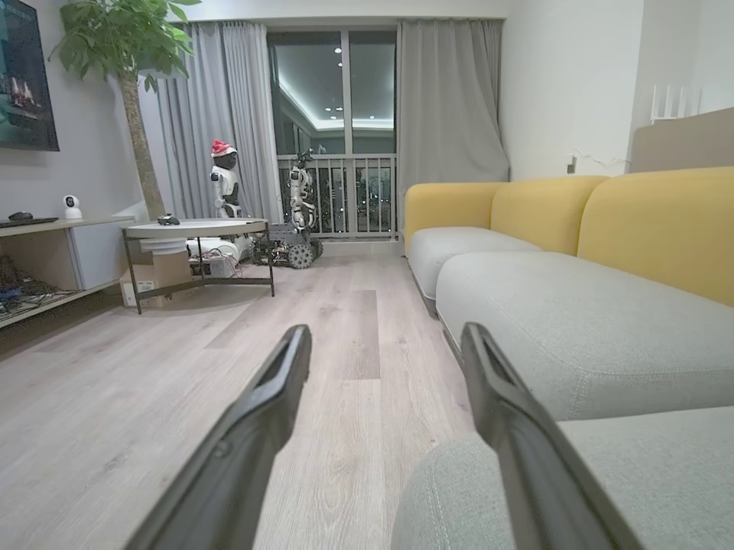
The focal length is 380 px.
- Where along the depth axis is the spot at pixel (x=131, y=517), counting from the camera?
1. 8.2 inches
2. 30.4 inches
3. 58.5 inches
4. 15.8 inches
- 2
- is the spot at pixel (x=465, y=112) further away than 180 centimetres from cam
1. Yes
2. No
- 1
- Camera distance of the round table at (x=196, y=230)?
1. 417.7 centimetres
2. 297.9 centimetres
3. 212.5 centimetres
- 3
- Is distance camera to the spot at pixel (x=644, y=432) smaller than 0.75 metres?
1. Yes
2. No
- 1
